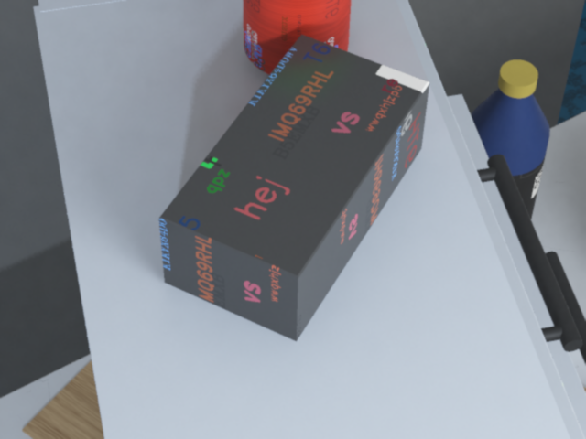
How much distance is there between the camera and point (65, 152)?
2.592 feet

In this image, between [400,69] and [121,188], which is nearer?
[121,188]

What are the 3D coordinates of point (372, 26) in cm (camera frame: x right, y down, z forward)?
(4.6, -11.3, 85.6)

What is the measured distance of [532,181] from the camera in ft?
4.00

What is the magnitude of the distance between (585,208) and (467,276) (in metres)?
0.63

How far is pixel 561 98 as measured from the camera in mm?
1919

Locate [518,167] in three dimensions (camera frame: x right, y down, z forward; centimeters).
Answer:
(18.4, -4.2, 119.5)

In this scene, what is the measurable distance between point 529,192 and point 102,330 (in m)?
0.60

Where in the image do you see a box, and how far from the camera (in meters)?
[294, 186], 0.708 meters

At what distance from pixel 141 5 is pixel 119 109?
0.09 m

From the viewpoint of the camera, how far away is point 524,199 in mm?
1232

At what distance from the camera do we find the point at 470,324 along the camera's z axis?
0.72 metres

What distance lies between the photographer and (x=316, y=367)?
0.70 meters

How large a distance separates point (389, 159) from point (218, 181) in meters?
0.09

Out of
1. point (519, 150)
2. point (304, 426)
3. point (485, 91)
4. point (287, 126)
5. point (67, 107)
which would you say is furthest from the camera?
point (485, 91)

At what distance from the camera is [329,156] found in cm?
72.0

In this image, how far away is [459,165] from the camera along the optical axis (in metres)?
0.79

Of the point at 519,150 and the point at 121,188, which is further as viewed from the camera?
the point at 519,150
